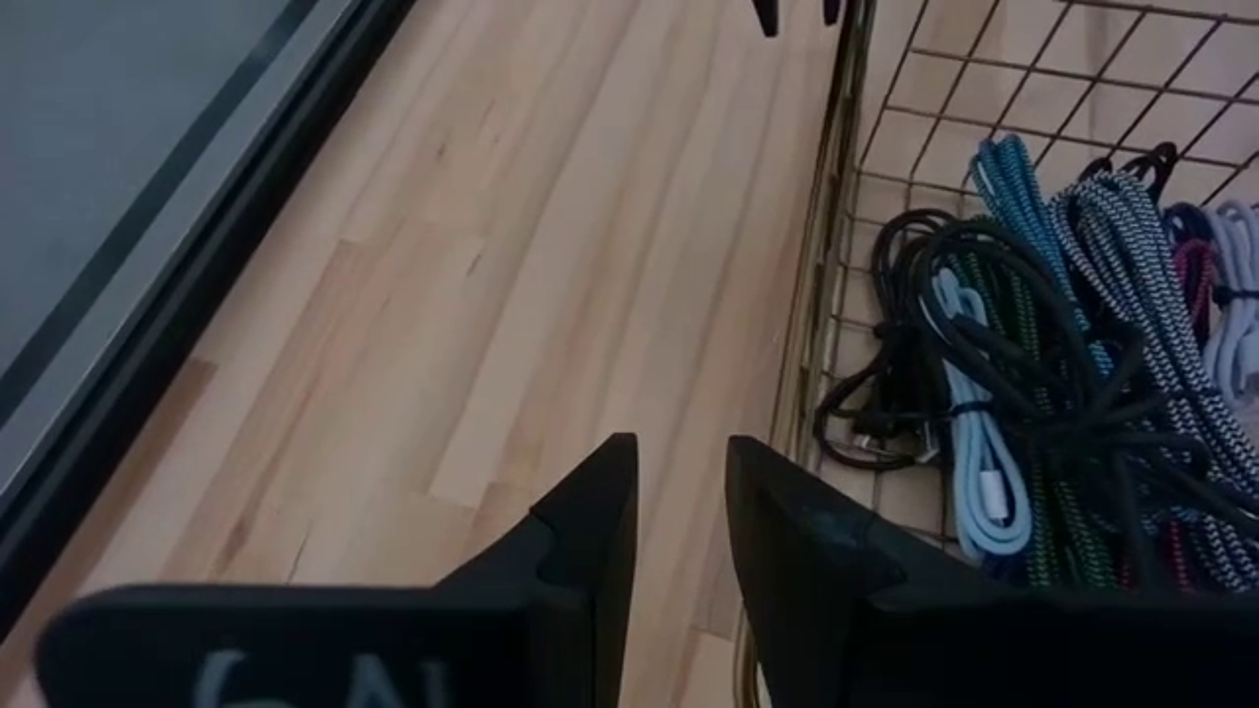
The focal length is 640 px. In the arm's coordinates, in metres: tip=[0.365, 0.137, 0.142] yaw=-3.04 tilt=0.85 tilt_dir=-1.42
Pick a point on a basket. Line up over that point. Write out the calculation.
Basket: pixel (1098, 109)
Going straight down, the gripper lands at: (685, 601)
Offset right in the image ~ 0.229 m
Offset up in the image ~ 0.242 m
Image right, in the arm's axes = (cos(yaw), sin(yaw)) = (cos(-3.04), sin(-3.04)) = (-0.995, -0.101)
Image up, in the arm's axes = (-sin(yaw), cos(yaw)) = (0.101, -0.995)
Move = offset right * image right + offset up * image up = 0.229 * (-0.995, -0.101) + 0.242 * (0.101, -0.995) = (-0.203, -0.264) m
New position = tip + move = (0.365, 0.137) + (-0.203, -0.264) = (0.162, -0.127) m
Distance to move = sqrt((-0.203)**2 + (-0.264)**2) = 0.333 m
Lined up before moving (within 0.02 m)? 0.333 >= 0.02, so no
